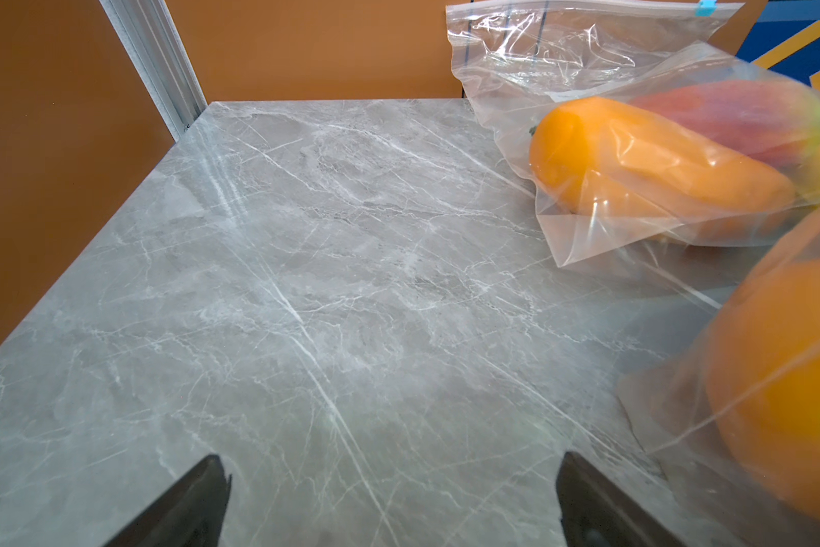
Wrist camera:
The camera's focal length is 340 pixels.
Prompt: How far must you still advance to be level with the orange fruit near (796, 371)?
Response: 0.011 m

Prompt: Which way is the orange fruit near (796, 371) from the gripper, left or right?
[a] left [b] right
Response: [b] right

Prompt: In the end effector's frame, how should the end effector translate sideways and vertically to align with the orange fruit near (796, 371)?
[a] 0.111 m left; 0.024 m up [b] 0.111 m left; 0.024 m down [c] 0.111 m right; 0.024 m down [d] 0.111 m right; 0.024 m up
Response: [d] 0.111 m right; 0.024 m up

